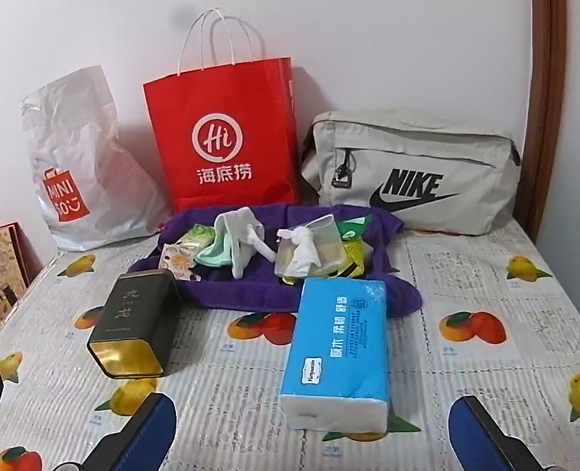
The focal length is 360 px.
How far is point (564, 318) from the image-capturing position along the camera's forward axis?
364 millimetres

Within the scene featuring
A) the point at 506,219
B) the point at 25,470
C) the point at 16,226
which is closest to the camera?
the point at 25,470

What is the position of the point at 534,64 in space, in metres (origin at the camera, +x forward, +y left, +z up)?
(0.552, -0.472, 0.372)

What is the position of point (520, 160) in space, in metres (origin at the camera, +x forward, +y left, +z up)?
(0.609, -0.446, 0.168)

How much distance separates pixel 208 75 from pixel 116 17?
29.5cm

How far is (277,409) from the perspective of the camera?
12.48 inches

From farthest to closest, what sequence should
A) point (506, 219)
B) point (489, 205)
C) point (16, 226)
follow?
1. point (16, 226)
2. point (506, 219)
3. point (489, 205)

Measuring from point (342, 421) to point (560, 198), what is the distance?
0.636 m

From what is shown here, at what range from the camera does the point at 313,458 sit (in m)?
0.265

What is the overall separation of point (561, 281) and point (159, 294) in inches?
28.47

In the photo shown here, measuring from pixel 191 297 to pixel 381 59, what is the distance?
1.728 ft

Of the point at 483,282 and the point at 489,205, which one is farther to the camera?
the point at 489,205

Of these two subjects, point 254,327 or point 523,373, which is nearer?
point 523,373

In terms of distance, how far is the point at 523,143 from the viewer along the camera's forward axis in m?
0.648

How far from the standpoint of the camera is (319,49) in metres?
0.609

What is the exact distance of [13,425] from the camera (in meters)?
0.300

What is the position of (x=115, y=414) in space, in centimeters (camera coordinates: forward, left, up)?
(31.7, 18.8, -17.8)

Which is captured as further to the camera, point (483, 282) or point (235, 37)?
point (235, 37)

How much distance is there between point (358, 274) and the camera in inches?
17.25

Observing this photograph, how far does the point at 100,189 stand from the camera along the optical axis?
545 mm

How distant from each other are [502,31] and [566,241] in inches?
17.15

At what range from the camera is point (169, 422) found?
0.339 feet

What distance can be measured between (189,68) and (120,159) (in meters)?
0.220
